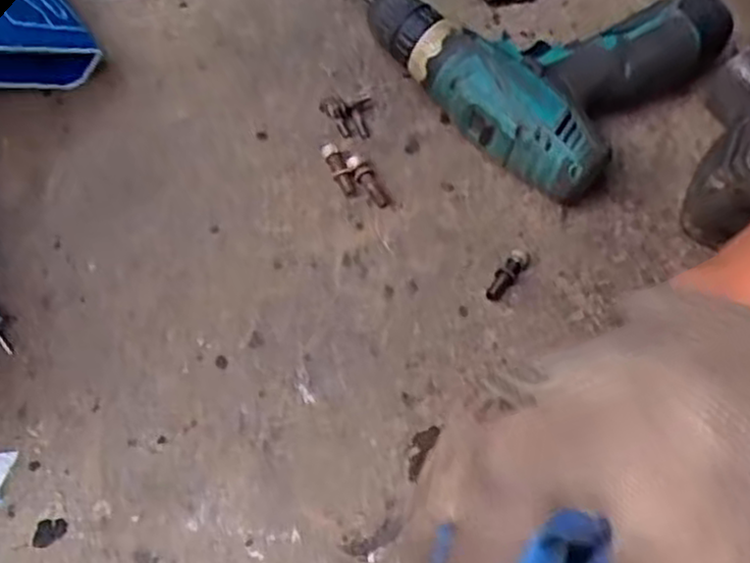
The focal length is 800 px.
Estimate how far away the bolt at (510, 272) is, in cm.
49.4
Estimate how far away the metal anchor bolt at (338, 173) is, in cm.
52.2
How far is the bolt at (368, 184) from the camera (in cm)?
51.7
